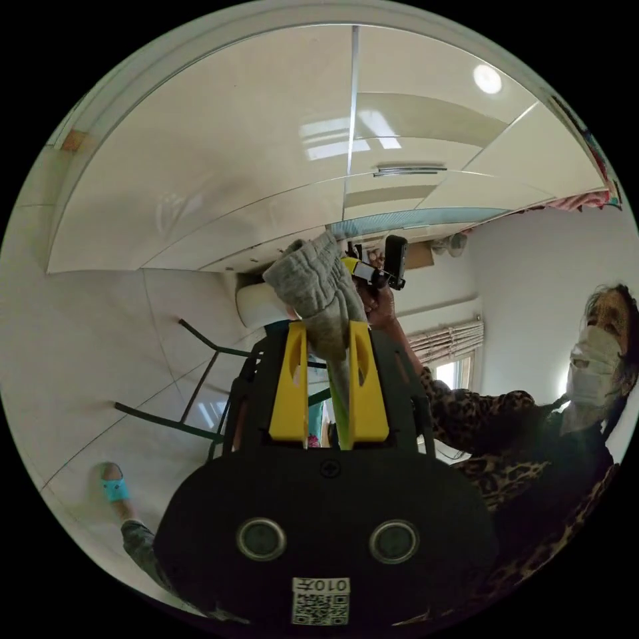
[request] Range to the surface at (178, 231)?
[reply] Around 0.607m
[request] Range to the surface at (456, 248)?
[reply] Around 2.107m
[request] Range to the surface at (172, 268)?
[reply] Around 1.081m
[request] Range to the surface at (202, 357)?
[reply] Around 1.342m
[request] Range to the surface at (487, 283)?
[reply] Around 2.439m
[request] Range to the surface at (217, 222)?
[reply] Around 0.677m
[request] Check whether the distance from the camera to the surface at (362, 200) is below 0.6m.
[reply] No
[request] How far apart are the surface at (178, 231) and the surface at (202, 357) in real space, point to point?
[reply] Around 1.051m
